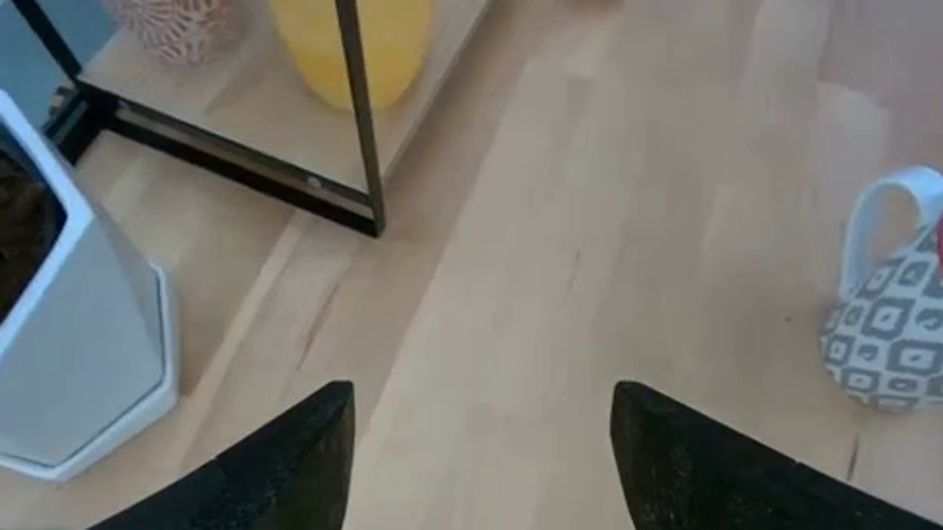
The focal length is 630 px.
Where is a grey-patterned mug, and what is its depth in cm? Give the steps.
Position in the image: (930, 336)
Edges: (930, 170), (930, 404)
Size in pixels = 404 - 170 = 234 px
Physical size ~ 10.8 cm
Depth = focal length * physical size / size in pixels = 630 * 10.8 / 234 = 29.1 cm
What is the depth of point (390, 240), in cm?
37.7
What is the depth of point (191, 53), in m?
0.366
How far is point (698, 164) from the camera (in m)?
0.399
